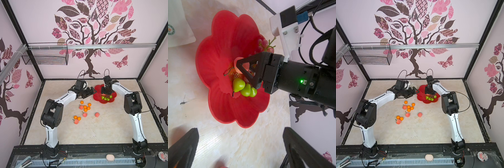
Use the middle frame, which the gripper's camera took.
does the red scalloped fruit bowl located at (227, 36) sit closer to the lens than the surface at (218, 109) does No.
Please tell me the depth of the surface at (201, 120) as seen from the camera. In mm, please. I'd say 186 mm.
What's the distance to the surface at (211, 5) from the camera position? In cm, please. Its depth is about 20.1 cm.
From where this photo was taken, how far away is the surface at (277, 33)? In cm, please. That's 18.9 cm.
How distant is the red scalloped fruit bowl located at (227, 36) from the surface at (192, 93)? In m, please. Around 0.144 m, point to point.
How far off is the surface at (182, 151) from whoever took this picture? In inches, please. 2.7 in or so.
